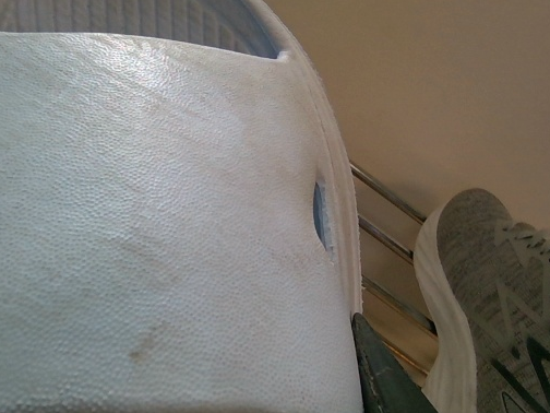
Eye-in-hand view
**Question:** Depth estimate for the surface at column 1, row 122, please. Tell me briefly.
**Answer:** The depth is 64 millimeters.

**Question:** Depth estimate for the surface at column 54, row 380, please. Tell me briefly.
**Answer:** The depth is 52 millimeters.

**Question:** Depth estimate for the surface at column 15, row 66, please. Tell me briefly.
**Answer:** The depth is 69 millimeters.

